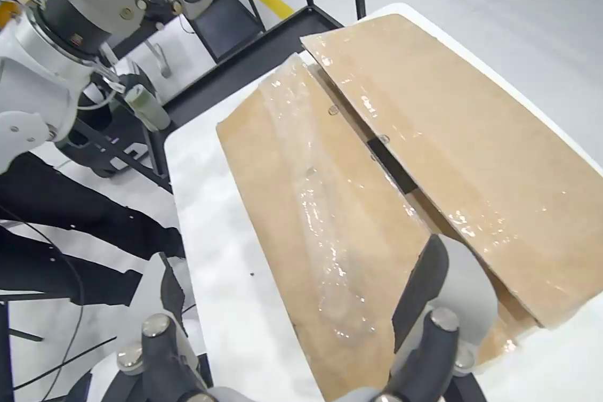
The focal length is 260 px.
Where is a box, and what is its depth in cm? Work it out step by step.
Position in the image: (461, 161)
Edges: (264, 253), (555, 134)
Size in the image = √((555 − 264)² + (253 − 134)²) = 314 px
True size ≈ 24.6 cm
Depth = focal length × true size / size in the image = 260 × 24.6 / 314 = 20.4 cm
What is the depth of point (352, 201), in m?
0.203
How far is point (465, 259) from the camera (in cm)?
8.5
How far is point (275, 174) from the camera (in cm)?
24.3
